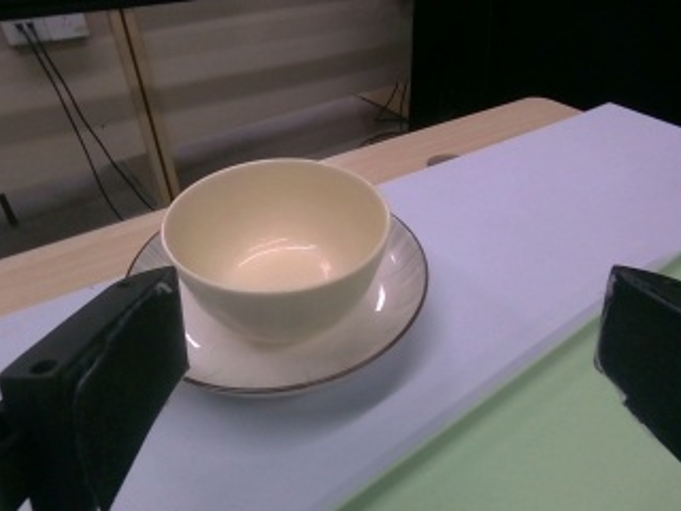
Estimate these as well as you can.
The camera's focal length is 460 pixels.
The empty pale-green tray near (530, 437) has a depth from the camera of 22 cm.
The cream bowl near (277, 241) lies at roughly 31 cm from the camera.
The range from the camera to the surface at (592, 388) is 24 cm.
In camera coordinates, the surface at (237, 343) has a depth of 26 cm.
